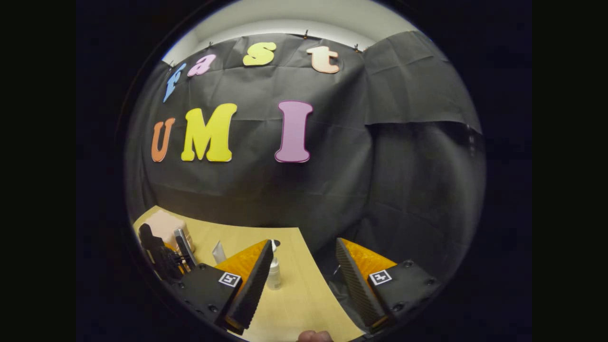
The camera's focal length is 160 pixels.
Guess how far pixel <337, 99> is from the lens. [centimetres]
70.8
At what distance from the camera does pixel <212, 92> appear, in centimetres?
57.5
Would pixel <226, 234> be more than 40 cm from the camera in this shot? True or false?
true
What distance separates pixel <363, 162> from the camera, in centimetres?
81.7
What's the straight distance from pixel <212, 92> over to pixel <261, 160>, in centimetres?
52.2
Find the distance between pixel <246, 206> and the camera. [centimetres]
73.9
